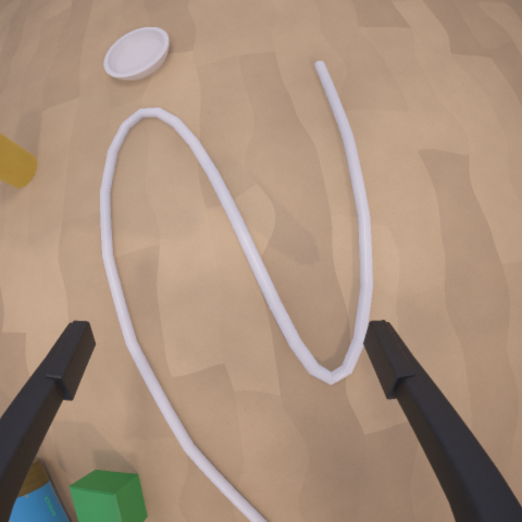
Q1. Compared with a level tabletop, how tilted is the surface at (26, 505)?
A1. 66 deg

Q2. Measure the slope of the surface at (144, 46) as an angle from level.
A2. 1 deg

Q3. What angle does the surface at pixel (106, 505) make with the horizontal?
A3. 0 deg

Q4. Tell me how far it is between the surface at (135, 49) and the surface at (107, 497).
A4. 284 millimeters

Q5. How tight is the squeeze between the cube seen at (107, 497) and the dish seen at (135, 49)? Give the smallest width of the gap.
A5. 245 millimeters

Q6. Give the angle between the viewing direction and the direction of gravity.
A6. 12 deg

